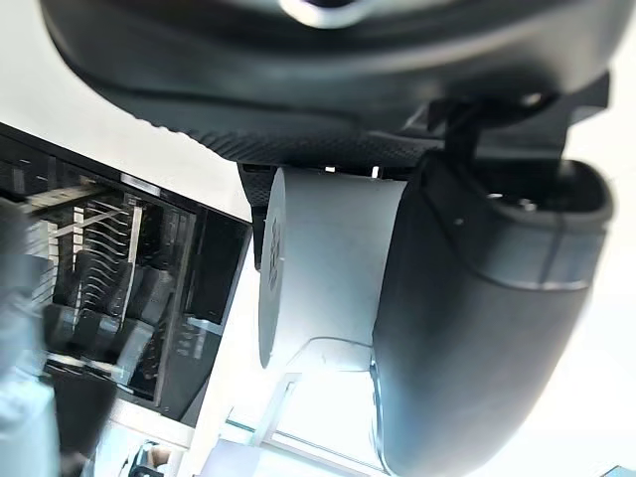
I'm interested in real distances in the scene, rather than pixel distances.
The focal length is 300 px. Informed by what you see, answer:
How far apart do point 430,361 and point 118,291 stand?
0.733ft

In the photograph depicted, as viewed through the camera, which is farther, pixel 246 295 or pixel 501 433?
pixel 246 295

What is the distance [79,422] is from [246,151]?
0.17m

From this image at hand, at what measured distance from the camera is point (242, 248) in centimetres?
50.4

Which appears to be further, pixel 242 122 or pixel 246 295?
pixel 246 295

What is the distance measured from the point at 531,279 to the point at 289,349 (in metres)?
0.06

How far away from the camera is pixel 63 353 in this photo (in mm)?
164

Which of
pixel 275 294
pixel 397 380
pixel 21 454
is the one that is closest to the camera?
pixel 397 380

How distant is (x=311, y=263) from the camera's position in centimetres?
7.6

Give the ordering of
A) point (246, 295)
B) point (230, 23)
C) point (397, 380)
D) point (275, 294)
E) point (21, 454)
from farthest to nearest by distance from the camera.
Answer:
point (246, 295)
point (21, 454)
point (275, 294)
point (397, 380)
point (230, 23)

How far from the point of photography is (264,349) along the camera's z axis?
3.55 inches

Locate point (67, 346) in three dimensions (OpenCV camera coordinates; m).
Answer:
(-0.150, 0.054, 0.168)

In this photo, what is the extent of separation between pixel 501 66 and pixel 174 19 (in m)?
0.04

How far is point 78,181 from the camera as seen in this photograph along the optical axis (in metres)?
0.50

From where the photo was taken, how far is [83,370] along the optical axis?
164 mm

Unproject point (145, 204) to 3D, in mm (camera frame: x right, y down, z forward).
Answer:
(-314, -79, 504)

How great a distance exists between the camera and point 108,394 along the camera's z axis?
0.16 meters

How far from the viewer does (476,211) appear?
0.140 ft

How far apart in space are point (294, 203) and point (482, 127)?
1.95 inches

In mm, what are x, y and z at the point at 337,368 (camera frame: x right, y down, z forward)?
(1, 30, 77)

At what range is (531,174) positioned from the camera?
4.7 cm

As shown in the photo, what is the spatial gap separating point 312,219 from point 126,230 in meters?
0.58
